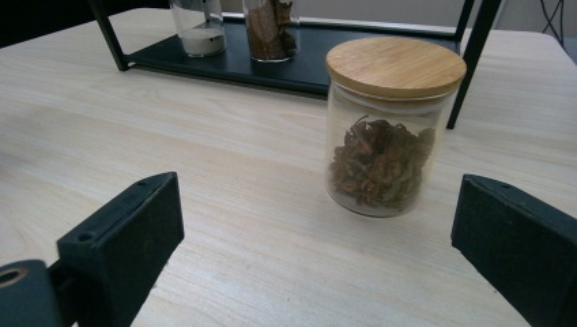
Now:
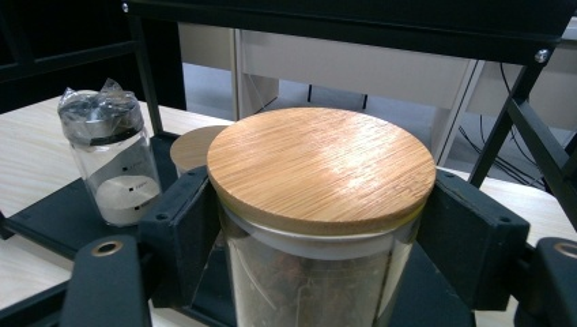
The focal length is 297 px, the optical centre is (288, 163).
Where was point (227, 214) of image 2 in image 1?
on the gripper
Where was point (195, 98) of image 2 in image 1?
hidden
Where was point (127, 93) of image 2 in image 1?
out of view
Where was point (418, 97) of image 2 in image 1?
[445, 20]
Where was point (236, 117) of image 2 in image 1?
hidden
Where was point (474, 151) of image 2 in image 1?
hidden
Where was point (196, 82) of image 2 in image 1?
hidden
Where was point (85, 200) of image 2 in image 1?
[172, 50]
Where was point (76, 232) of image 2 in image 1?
[173, 61]
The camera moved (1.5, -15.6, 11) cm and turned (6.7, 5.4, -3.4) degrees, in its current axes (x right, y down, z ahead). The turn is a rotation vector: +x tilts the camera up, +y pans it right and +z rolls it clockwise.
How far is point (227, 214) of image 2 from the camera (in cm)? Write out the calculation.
Same point in image 1: it moves with the camera, so can't triangulate
Estimated depth ≈ 6.8 cm
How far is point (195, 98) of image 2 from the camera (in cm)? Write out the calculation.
Same point in image 1: hidden, so can't triangulate
Estimated depth ≈ 216.1 cm
